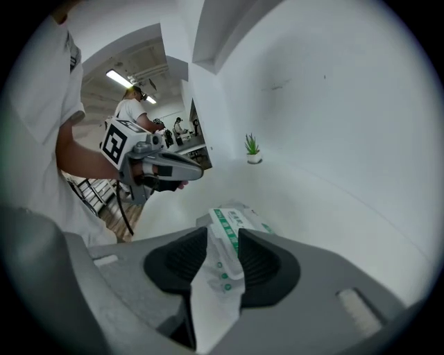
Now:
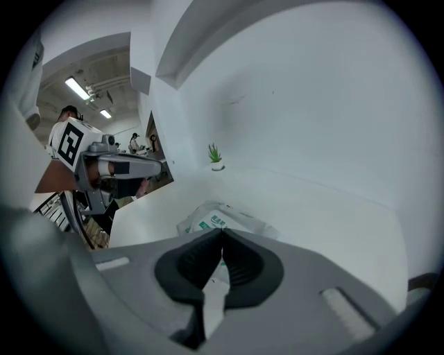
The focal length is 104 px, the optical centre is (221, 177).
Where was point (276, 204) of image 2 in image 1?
[309, 221]
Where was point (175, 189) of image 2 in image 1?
[206, 178]
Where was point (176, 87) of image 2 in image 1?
[215, 71]
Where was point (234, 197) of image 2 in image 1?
[262, 201]
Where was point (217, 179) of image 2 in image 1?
[250, 175]
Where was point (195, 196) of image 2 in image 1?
[223, 190]
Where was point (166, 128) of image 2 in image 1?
[206, 115]
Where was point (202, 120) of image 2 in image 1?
[242, 107]
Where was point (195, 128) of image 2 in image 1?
[235, 115]
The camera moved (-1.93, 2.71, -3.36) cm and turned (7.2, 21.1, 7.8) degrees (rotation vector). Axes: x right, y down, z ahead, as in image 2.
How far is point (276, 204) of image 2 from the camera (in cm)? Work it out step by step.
Same point in image 1: (309, 221)
Lens distortion: too large to triangulate
Depth ≈ 25.4 cm
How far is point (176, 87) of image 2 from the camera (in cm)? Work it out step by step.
Same point in image 1: (215, 71)
Lens distortion: too large to triangulate
Depth ≈ 69.3 cm
